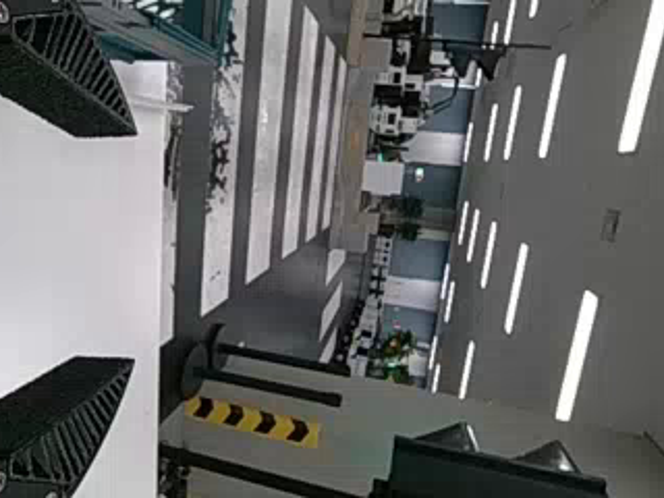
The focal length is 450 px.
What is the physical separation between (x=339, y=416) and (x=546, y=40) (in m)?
6.339

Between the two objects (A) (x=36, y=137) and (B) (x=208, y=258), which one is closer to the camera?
(A) (x=36, y=137)

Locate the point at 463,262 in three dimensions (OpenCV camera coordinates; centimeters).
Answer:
(317.2, 32.9, 1128.7)

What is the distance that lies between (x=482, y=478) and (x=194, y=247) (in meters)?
1.699

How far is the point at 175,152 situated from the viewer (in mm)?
2058

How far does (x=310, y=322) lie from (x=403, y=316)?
8053 millimetres

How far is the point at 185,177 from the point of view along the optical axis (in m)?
2.199

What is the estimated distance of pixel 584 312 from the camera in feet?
13.160

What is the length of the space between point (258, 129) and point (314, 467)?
85.86 inches

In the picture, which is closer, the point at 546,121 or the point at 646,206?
the point at 646,206

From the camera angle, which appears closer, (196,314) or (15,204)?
(15,204)

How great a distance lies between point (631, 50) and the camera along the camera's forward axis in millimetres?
3948

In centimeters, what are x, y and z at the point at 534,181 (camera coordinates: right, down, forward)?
(270.4, -91.2, 629.8)

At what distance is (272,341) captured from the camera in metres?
4.357

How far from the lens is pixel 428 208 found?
524.01 inches

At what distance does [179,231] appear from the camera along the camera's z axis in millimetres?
2216

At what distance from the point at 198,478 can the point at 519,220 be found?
223.32 inches

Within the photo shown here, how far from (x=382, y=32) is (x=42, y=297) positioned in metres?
6.972

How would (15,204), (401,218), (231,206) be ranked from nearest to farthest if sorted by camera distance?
(15,204) < (231,206) < (401,218)

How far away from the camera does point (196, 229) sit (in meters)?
2.383

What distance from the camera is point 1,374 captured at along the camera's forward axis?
39.8 centimetres

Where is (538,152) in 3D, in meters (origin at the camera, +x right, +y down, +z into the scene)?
(2.753, -1.301, 6.281)

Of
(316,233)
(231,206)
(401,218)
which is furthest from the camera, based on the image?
(401,218)
